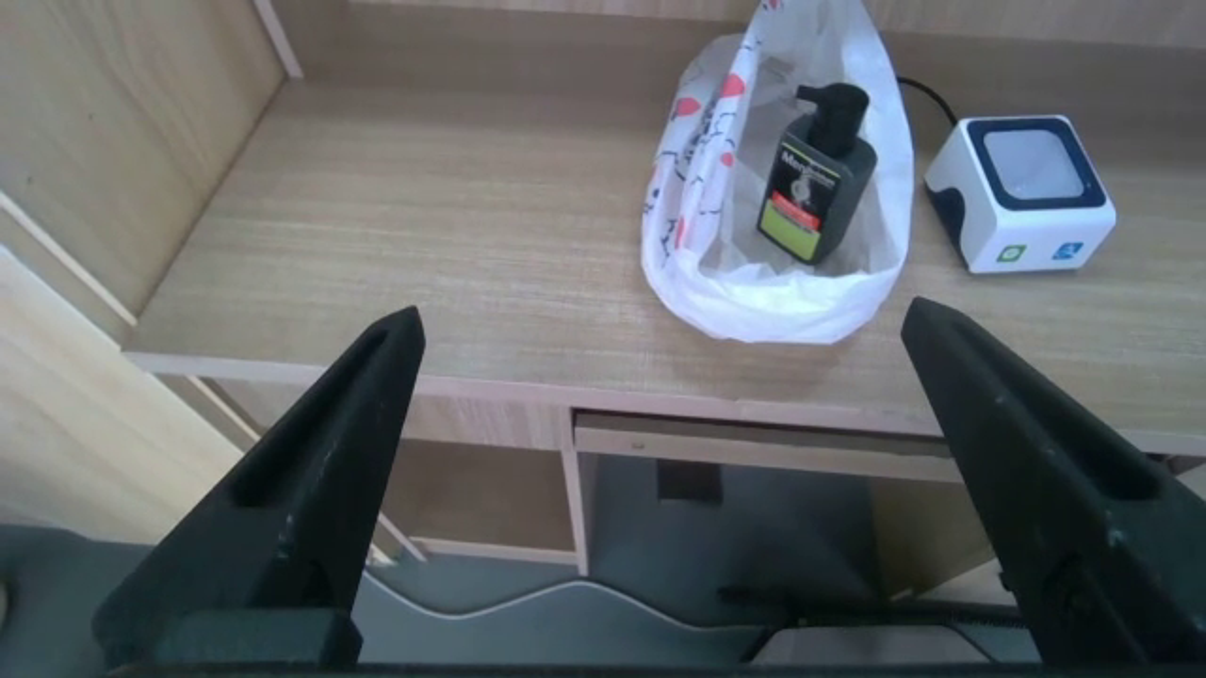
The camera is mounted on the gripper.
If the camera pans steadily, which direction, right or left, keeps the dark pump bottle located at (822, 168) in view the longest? right
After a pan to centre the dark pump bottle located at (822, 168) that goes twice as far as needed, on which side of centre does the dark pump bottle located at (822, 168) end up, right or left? left
